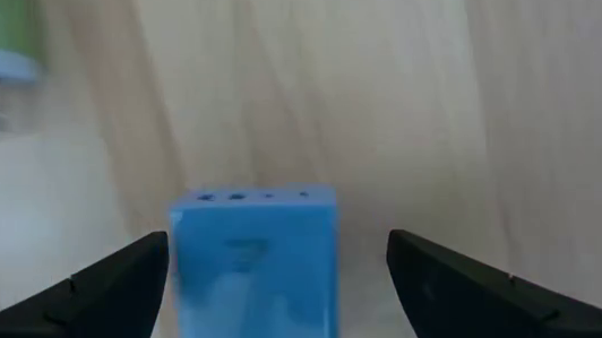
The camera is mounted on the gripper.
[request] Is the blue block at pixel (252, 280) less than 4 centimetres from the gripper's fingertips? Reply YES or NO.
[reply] YES.
